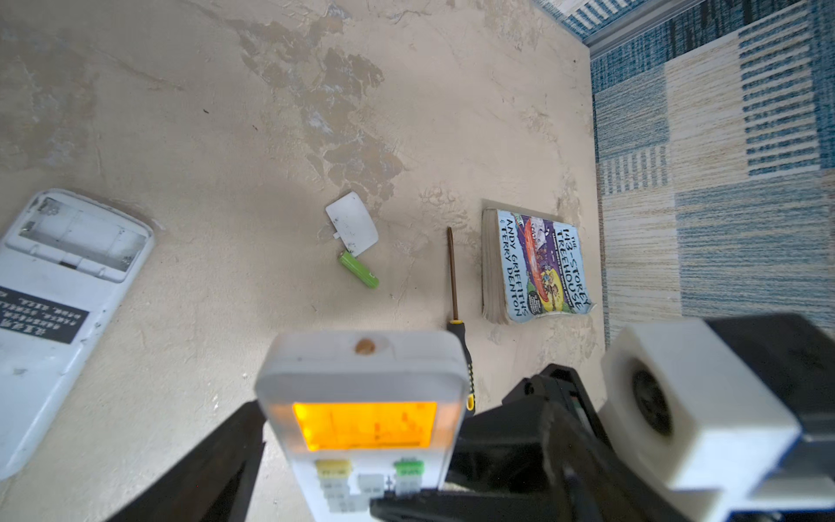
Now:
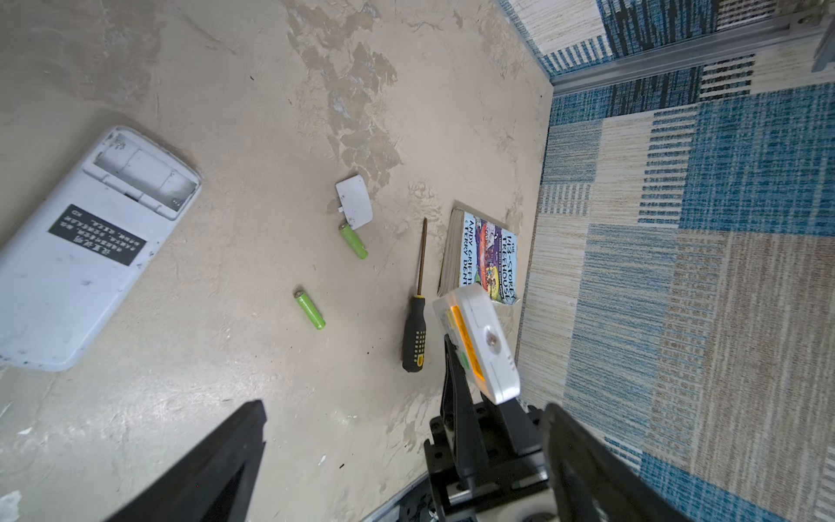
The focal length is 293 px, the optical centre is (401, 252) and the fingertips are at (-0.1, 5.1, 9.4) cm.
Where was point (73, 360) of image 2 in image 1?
[17, 464]
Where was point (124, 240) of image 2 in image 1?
[61, 315]
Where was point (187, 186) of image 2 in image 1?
[136, 242]
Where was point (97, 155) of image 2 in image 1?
[25, 225]
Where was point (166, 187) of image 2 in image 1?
[116, 247]
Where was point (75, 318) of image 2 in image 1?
[11, 415]
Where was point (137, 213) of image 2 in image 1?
[75, 282]
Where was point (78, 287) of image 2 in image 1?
[10, 378]
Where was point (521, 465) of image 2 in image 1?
out of view
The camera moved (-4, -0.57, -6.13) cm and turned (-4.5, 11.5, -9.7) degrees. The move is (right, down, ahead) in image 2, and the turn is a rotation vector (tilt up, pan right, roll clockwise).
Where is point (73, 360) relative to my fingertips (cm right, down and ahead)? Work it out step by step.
Match in image 1: (17, 464)
Lens distortion: small
Without the rotation = (17, 464) rotated by (4.5, -11.5, 9.7) degrees = (-216, 411)
Shift in x = -216 - 73 = -289 px
Pixels from centre = -216 - 401 = -617 px
Depth = (focal length × move right - pixels from centre × move ahead) / shift = (293 × (-4) - (-617) × (-6.13)) / (-289) = (-1172 - 3782.21) / (-289) = -4954.21 / (-289) = 17.1 cm
Right of the camera ≈ -19.2 cm
Down from the camera ≈ 6.0 cm
Offset = (right, down, depth) - fingertips = (-19.2, 6.0, 17.1) - (-0.1, 5.1, 9.4) = (-19.1, 0.9, 7.7) cm
Between the fingers? no
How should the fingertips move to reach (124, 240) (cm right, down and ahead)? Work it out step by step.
Match in image 1: (61, 315)
Lens distortion: small
Without the rotation = (61, 315) rotated by (4.5, -11.5, 9.7) degrees = (-125, 225)
Shift in x = -125 - 124 = -249 px
Pixels from centre = -125 - 401 = -526 px
Depth = (focal length × move right - pixels from centre × move ahead) / shift = (293 × (-4) - (-526) × (-6.13)) / (-249) = (-1172 - 3224.38) / (-249) = -4396.38 / (-249) = 17.7 cm
Right of the camera = (x - centre x) × depth / focal length = (124 - 401) × 17.7 / 293 = -16.7 cm
Down from the camera = (y - centre y) × depth / focal length = (240 - 252) × 17.7 / 293 = -0.7 cm
Offset = (right, down, depth) - fingertips = (-16.7, -0.7, 17.7) - (-0.1, 5.1, 9.4) = (-16.6, -5.8, 8.3) cm
Between the fingers? no
